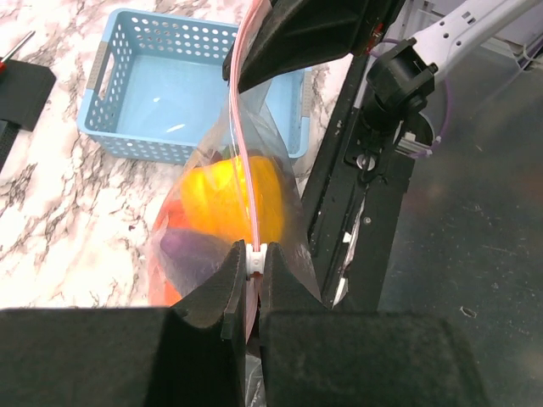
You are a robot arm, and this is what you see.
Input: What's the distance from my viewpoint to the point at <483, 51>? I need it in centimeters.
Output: That's 65.7 centimeters.
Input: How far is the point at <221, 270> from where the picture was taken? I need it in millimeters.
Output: 107 millimeters.
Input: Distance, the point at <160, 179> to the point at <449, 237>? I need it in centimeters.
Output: It comes to 45.4 centimeters.
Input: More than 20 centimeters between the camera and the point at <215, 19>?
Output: yes
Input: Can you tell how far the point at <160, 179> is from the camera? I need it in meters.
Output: It's roughly 0.492 meters from the lens.
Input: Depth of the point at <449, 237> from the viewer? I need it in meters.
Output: It's 0.521 meters away.
